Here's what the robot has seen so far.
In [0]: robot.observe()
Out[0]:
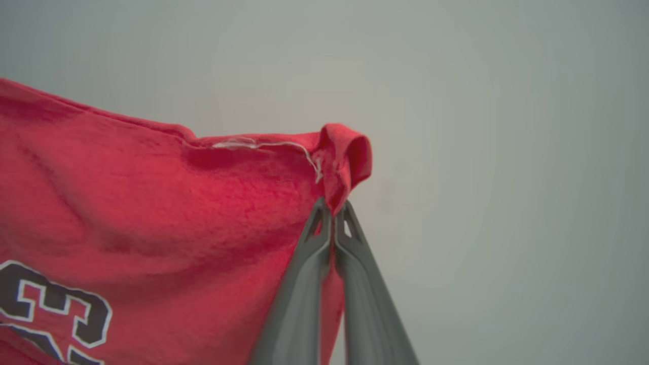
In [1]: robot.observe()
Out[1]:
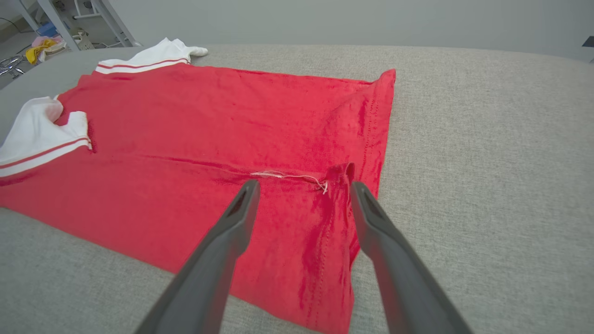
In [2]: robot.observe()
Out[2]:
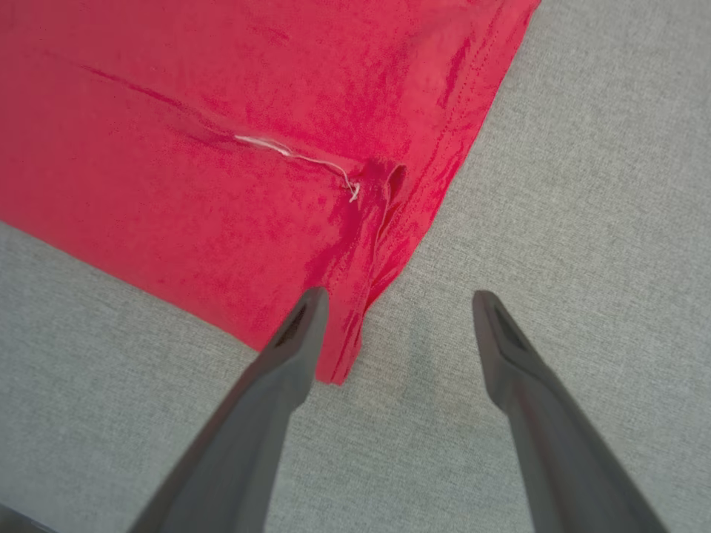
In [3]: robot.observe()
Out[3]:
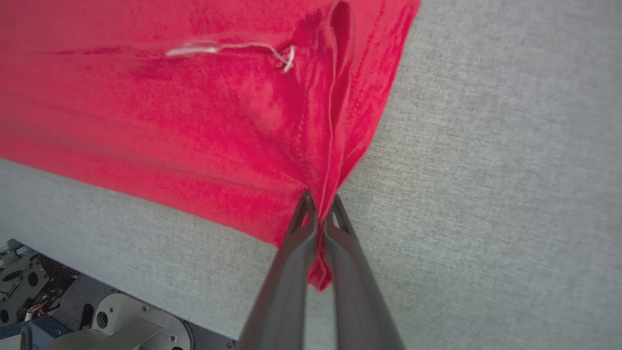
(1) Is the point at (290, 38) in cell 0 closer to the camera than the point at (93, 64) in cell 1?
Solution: Yep
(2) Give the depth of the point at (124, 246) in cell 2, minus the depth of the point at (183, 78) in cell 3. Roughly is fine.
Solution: 3in
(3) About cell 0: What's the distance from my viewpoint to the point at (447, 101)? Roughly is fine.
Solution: Approximately 12in
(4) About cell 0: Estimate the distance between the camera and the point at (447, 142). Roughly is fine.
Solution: Approximately 12in
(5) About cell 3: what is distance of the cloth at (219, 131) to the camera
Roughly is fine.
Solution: Approximately 5in
